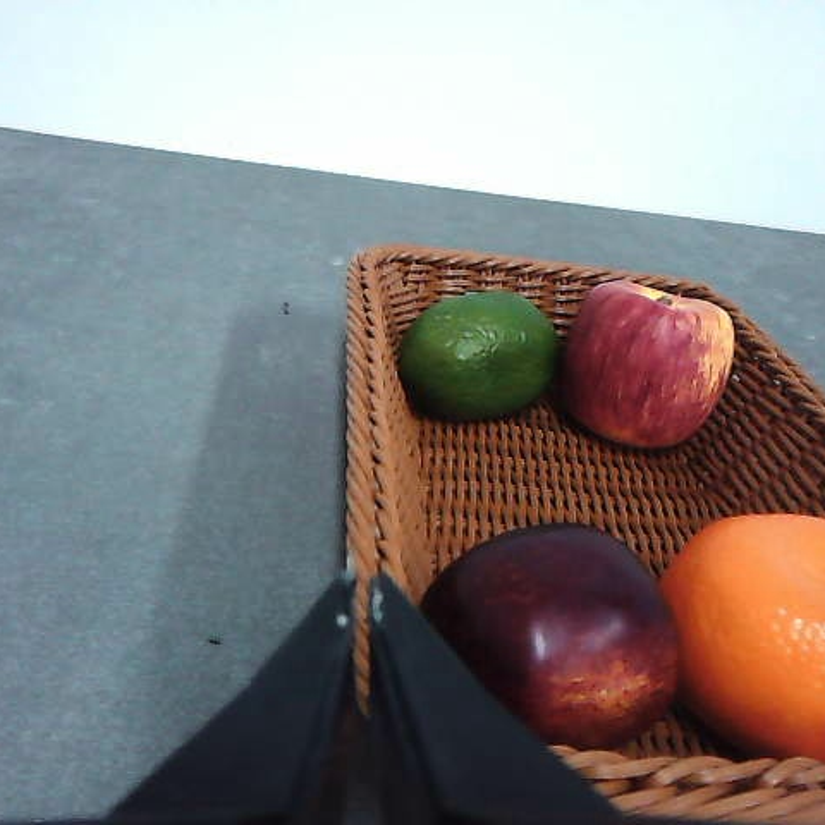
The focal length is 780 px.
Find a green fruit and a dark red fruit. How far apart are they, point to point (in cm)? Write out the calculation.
Green fruit: pixel (480, 356), depth ≈ 33.4 cm
Dark red fruit: pixel (554, 628), depth ≈ 19.3 cm
Difference across the image ≈ 7.7 cm
Depth difference = 33.4 - 19.3 = 14.1 cm
Total distance = sqrt(difference across the image^2 + depth difference^2) = sqrt(7.7^2 + 14.1^2) = 16.1 cm
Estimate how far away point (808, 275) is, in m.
0.66
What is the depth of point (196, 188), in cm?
63.8
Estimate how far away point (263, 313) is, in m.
0.46
